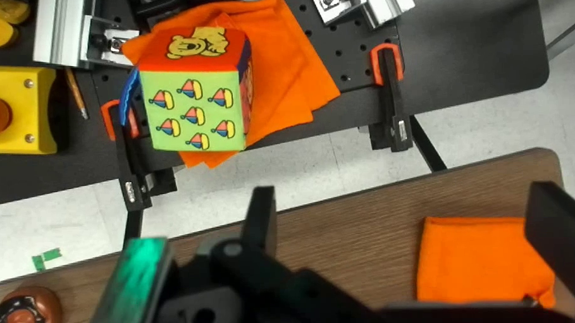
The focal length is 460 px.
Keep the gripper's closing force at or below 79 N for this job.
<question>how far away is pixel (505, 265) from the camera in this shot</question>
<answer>18.5 inches.</answer>
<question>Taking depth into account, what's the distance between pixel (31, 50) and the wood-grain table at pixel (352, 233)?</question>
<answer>14.5 inches.</answer>
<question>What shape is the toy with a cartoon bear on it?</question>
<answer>A cube</answer>
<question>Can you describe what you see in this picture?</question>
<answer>I see a colourful cube with a cartoon bear and sailboats resting on orange cloth on a black table with clamps, beside a wood-grain surface holding another folded orange cloth, with my gripper in the foreground.</answer>
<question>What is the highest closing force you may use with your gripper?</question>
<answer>79 N</answer>
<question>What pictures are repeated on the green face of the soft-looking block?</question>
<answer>Small sailboats</answer>
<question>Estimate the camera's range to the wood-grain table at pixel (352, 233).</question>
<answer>19.6 inches.</answer>
